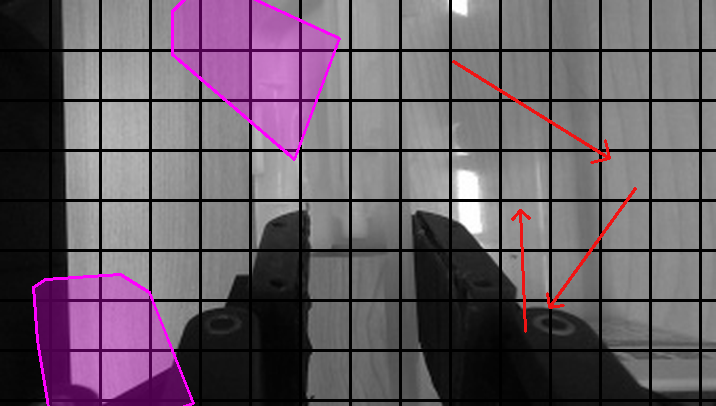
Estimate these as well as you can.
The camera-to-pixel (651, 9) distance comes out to nineteen centimetres.
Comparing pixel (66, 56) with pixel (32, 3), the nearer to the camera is pixel (66, 56).
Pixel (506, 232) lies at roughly eighteen centimetres from the camera.
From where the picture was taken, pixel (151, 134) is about eighteen centimetres away.
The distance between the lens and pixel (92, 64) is eighteen centimetres.
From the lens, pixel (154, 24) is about nineteen centimetres away.
